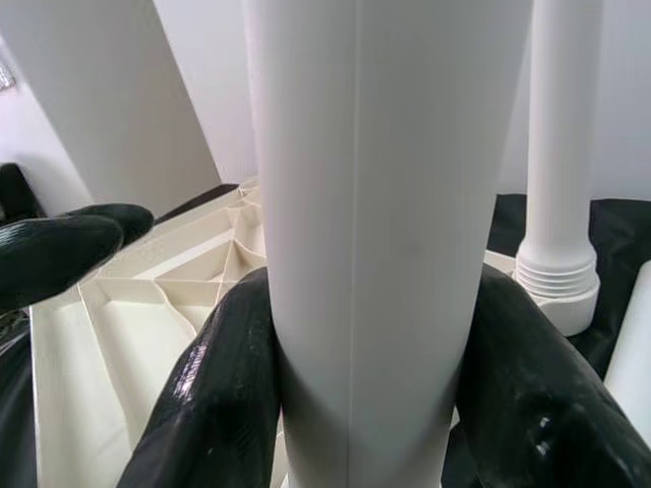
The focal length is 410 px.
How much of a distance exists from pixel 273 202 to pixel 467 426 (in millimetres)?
49

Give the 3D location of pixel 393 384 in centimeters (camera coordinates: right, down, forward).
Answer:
(1.0, 2.2, 6.1)

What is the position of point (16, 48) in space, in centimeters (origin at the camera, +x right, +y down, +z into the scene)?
(-61.3, -37.7, 81.3)

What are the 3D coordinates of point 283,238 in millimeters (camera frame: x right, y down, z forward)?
(-6, 0, 59)

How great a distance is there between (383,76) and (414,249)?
0.022 metres

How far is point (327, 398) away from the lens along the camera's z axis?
64mm

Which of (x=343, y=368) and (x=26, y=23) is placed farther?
(x=26, y=23)

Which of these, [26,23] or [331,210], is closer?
[331,210]

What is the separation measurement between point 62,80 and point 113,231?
881mm

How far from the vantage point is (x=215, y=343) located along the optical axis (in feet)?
0.204

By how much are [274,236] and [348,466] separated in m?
0.041

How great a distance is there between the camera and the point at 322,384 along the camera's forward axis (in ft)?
0.207

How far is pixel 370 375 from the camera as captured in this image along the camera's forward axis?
0.060 meters

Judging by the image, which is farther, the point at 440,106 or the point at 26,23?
the point at 26,23

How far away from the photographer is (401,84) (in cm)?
5.0

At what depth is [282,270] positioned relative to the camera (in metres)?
0.061

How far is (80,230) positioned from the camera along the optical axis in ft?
0.532

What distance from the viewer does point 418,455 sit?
0.070m

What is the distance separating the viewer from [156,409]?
58 mm

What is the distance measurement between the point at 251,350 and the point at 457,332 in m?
0.031

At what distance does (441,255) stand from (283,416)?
0.042m
